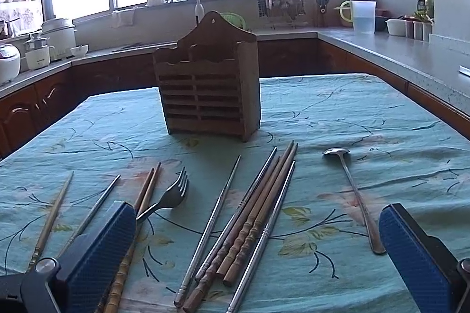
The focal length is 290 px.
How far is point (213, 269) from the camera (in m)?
0.19
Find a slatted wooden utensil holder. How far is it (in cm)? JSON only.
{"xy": [209, 88], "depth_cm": 39.3}
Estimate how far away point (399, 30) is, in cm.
111.4
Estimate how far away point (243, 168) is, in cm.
33.4
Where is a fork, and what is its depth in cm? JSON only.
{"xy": [169, 197], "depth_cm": 26.8}
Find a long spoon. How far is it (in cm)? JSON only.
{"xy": [354, 193], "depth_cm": 26.6}
